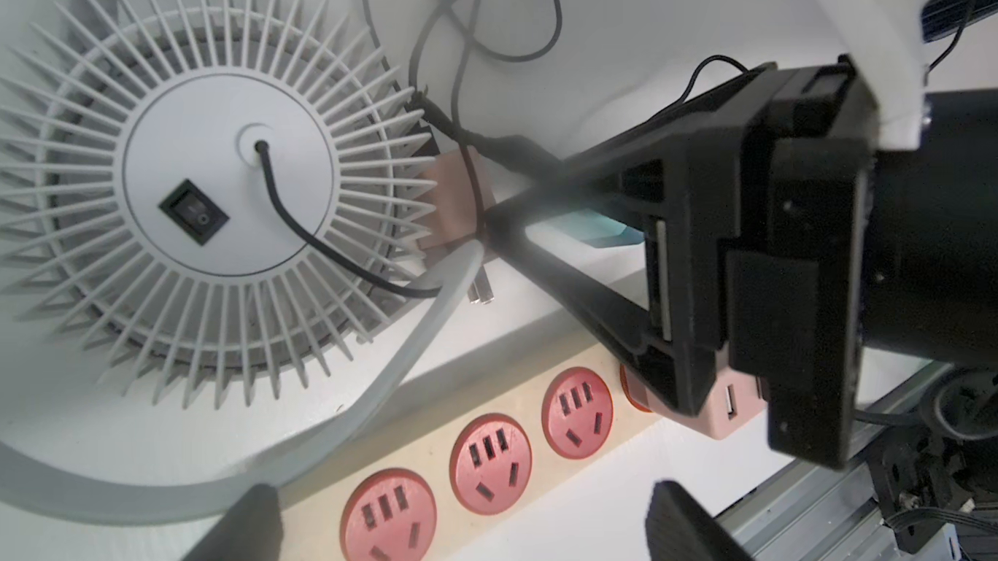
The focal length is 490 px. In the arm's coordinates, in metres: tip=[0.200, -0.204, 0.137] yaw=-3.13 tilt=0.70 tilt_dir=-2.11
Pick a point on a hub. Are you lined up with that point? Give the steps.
Hub: at (226, 196)
Spot straight below the gripper: (343, 381)
Error right in the picture ~ -0.047 m
Error up in the picture ~ 0.063 m
Picture right, in the arm's axes = (cos(yaw), sin(yaw)) = (cos(-3.13), sin(-3.13)) = (-1.000, -0.012)
Picture up, in the arm's axes = (-sin(yaw), cos(yaw)) = (0.012, -1.000)
Move = error right * picture right + error up * picture up = -0.047 * (-1.000, -0.012) + 0.063 * (0.012, -1.000) = (0.048, -0.062) m
Target = tip + move = (0.200, -0.204) + (0.048, -0.062) = (0.248, -0.266) m
Length of the move = sqrt(0.048**2 + (-0.062)**2) = 0.078 m
Lined up (within 0.02 m)? 0.078 >= 0.02, so no
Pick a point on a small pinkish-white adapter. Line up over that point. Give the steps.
Small pinkish-white adapter: at (725, 409)
Spot straight below the gripper: (343, 381)
Error right in the picture ~ 0.129 m
Error up in the picture ~ -0.005 m
Picture right, in the arm's axes = (cos(yaw), sin(yaw)) = (cos(-3.13), sin(-3.13)) = (-1.000, -0.012)
Picture up, in the arm's axes = (-sin(yaw), cos(yaw)) = (0.012, -1.000)
Move = error right * picture right + error up * picture up = 0.129 * (-1.000, -0.012) + (-0.005) * (0.012, -1.000) = (-0.129, 0.003) m
Target = tip + move = (0.200, -0.204) + (-0.129, 0.003) = (0.071, -0.201) m
Length of the move = sqrt((-0.129)**2 + 0.003**2) = 0.129 m
Lined up before the move (within 0.02 m)? 0.129 >= 0.02, so no
